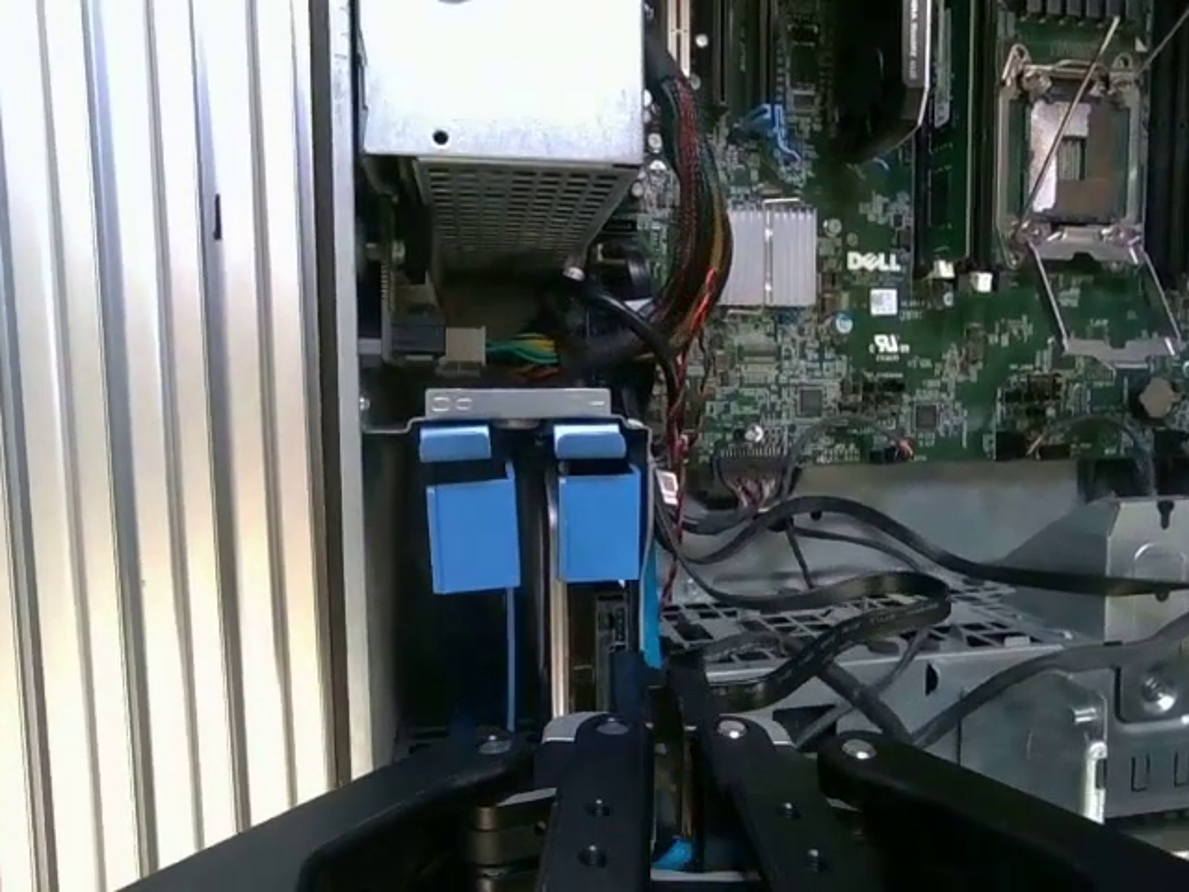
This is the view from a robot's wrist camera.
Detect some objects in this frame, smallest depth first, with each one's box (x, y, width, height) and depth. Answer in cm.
silver heat sink: [359, 0, 284, 275]; 16.0 cm
black cable: [912, 613, 277, 134]; 23.2 cm
black cable: [574, 282, 108, 129]; 24.4 cm
multicolored wire bundle: [487, 333, 72, 33]; 24.6 cm
black cable: [793, 628, 138, 123]; 24.8 cm
ribbed silver metal panel: [0, 0, 331, 892]; 30.4 cm
black cable: [682, 496, 80, 39]; 32.2 cm
black cable: [778, 414, 129, 84]; 32.5 cm
green motherboard: [639, 0, 550, 461]; 33.8 cm
metal CPU socket: [996, 46, 147, 216]; 34.5 cm
black cable: [1029, 414, 128, 82]; 36.4 cm

